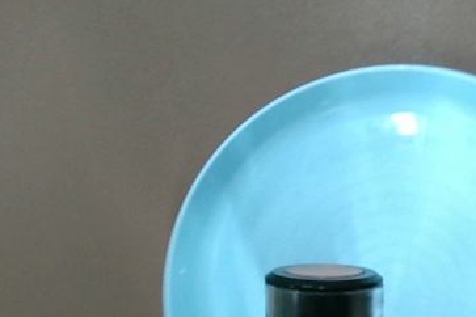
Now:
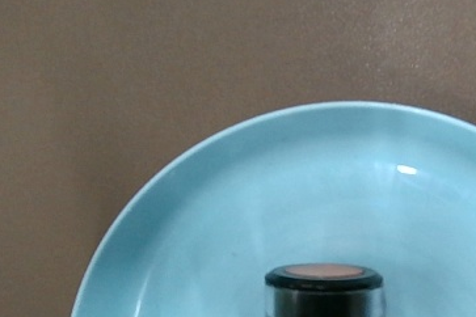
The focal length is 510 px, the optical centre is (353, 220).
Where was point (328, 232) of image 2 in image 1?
[348, 179]
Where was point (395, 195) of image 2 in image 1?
[405, 144]
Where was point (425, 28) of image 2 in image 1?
out of view
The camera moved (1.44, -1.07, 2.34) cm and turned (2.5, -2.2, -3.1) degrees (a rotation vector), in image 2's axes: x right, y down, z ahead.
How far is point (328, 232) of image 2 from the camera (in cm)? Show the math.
In image 1: (348, 179)
Lens distortion: small
With the camera's turn undone = (348, 179) rotated by (-2.5, 2.2, 3.1) degrees = (369, 202)
Shift in x = 369 - 328 = 41 px
Pixels from centre = 369 - 353 = 16 px
Depth = (focal length * move right - pixels from centre * move ahead) / shift = (510 * 1.44 - 16 * 2.34) / 41 = (734.4 - 37.44) / 41 = 696.96 / 41 = 17.0 cm
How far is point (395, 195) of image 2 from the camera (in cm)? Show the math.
In image 1: (405, 144)
Lens distortion: small
With the camera's turn undone = (405, 144) rotated by (-2.5, 2.2, 3.1) degrees = (428, 170)
Shift in x = 428 - 395 = 33 px
Pixels from centre = 428 - 353 = 75 px
Depth = (focal length * move right - pixels from centre * move ahead) / shift = (510 * 1.44 - 75 * 2.34) / 33 = (734.4 - 175.5) / 33 = 558.9 / 33 = 16.9 cm
